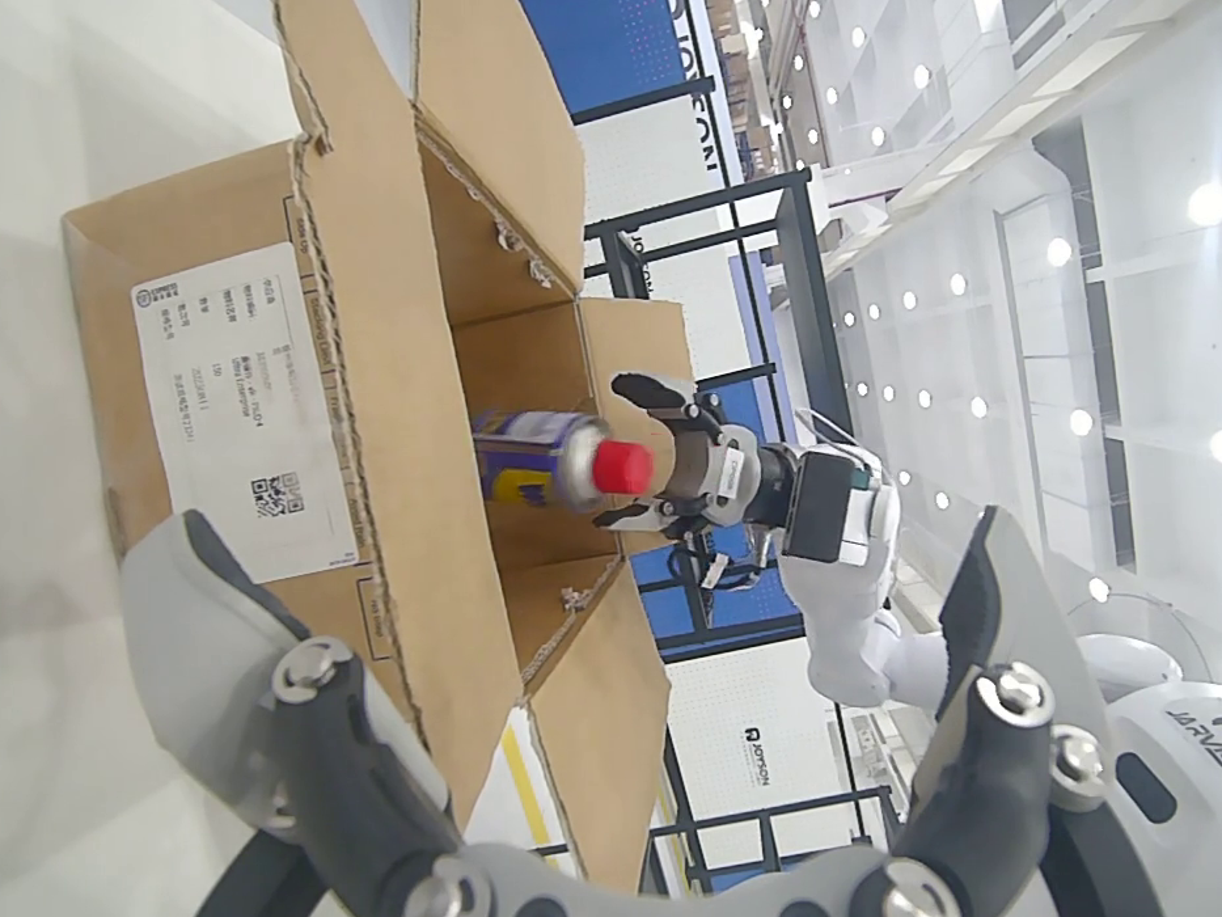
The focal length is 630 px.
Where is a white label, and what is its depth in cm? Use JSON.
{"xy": [233, 383], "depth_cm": 24.2}
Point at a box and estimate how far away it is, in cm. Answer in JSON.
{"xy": [297, 325], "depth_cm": 24.0}
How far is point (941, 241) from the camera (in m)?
5.99
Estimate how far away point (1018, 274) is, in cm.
524.5
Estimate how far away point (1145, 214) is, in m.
4.21
